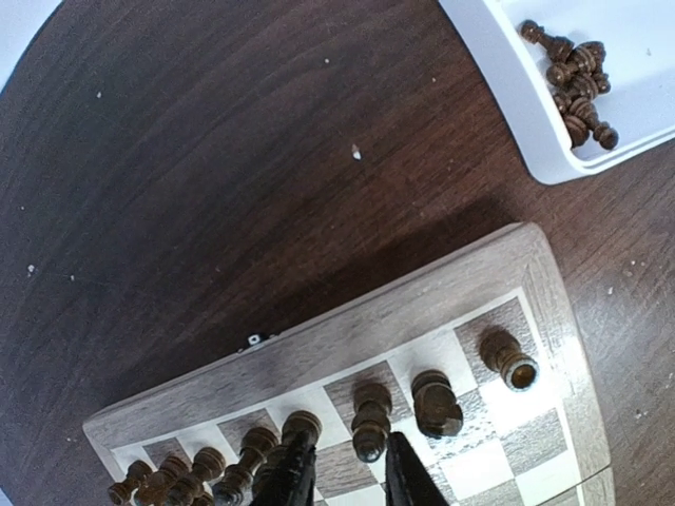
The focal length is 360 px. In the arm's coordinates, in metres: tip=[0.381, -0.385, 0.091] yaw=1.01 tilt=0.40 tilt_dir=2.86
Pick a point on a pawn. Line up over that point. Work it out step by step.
Pawn: at (371, 427)
Going straight down, the gripper lands at: (365, 383)
Error right in the picture ≈ 0.005 m
Error up in the picture ≈ -0.005 m
Picture right, in the arm's axes = (cos(yaw), sin(yaw)) = (cos(1.01), sin(1.01)) = (0.532, 0.847)
Picture up, in the arm's axes = (-sin(yaw), cos(yaw)) = (-0.847, 0.532)
Move = error right × picture right + error up × picture up = 0.005 × (0.532, 0.847) + (-0.005) × (-0.847, 0.532) = (0.007, 0.002) m
Goal = tip + move = (0.381, -0.385) + (0.007, 0.002) = (0.388, -0.383) m
Distance to move = √(0.007² + 0.002²) = 0.007 m
Lined up to begin with (within 0.02 m)? 0.007 < 0.02, so yes
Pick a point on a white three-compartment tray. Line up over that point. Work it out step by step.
White three-compartment tray: at (640, 120)
Going straight down, the gripper lands at: (365, 383)
Error right in the picture ≈ 0.154 m
Error up in the picture ≈ 0.131 m
Picture right, in the arm's axes = (cos(yaw), sin(yaw)) = (cos(1.01), sin(1.01)) = (0.532, 0.847)
Picture up, in the arm's axes = (-sin(yaw), cos(yaw)) = (-0.847, 0.532)
Move = error right × picture right + error up × picture up = 0.154 × (0.532, 0.847) + 0.131 × (-0.847, 0.532) = (-0.029, 0.200) m
Goal = tip + move = (0.381, -0.385) + (-0.029, 0.200) = (0.352, -0.185) m
Distance to move = √((-0.029)² + 0.200²) = 0.202 m
Lined up to begin with (within 0.02 m)? 0.202 ≥ 0.02, so no
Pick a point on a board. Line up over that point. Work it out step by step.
Board: at (531, 447)
Going straight down, the gripper lands at: (365, 383)
Error right in the picture ≈ 0.081 m
Error up in the picture ≈ -0.037 m
Picture right, in the arm's axes = (cos(yaw), sin(yaw)) = (cos(1.01), sin(1.01)) = (0.532, 0.847)
Picture up, in the arm's axes = (-sin(yaw), cos(yaw)) = (-0.847, 0.532)
Move = error right × picture right + error up × picture up = 0.081 × (0.532, 0.847) + (-0.037) × (-0.847, 0.532) = (0.074, 0.049) m
Goal = tip + move = (0.381, -0.385) + (0.074, 0.049) = (0.455, -0.336) m
Distance to move = √(0.074² + 0.049²) = 0.089 m
Lined up to begin with (within 0.02 m)? 0.089 ≥ 0.02, so no
